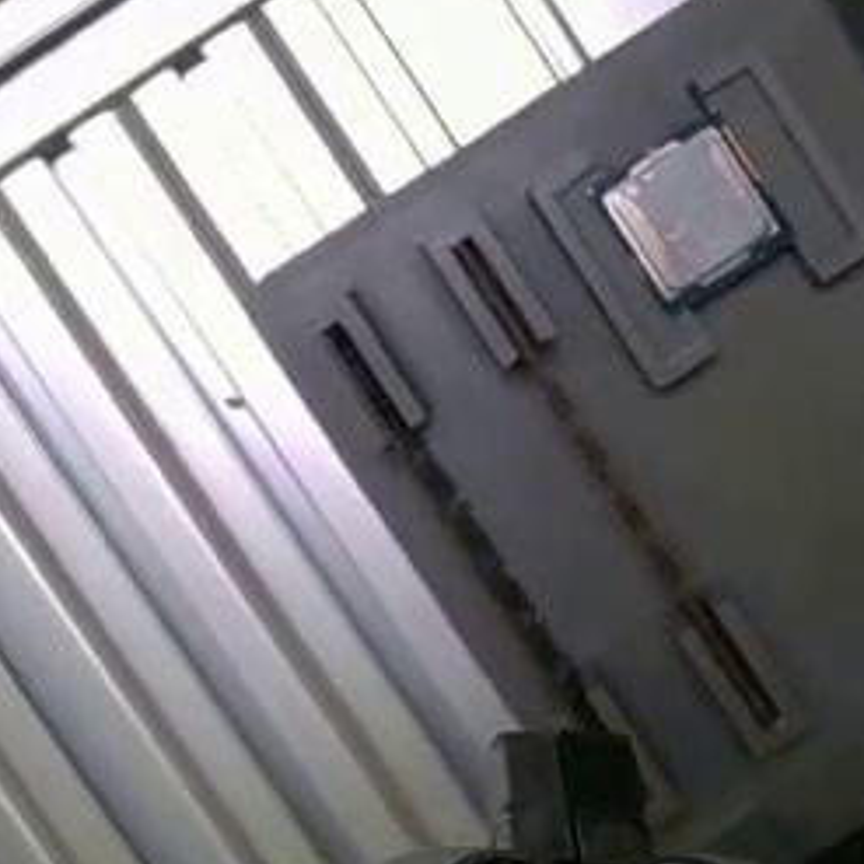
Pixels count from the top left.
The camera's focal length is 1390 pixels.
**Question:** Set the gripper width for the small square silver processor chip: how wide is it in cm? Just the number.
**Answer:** 3.2

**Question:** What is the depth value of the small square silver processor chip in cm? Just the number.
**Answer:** 32.8

